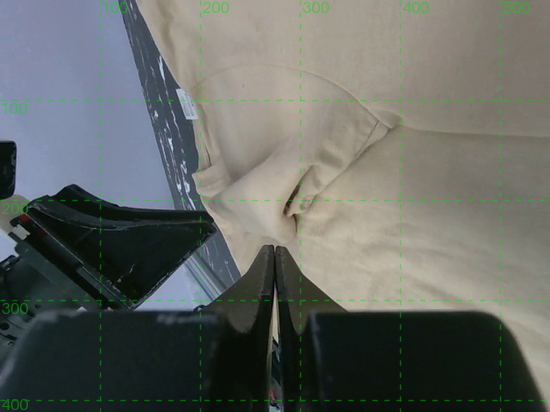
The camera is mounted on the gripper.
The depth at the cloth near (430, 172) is 14 centimeters.
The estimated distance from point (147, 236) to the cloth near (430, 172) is 20 centimeters.
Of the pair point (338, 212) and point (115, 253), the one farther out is point (115, 253).
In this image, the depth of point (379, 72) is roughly 14 centimeters.
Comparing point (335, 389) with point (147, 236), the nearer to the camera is point (335, 389).
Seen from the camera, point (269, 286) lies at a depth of 10 centimeters.
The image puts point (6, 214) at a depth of 23 centimeters.
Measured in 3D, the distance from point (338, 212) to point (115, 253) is 16 centimeters.
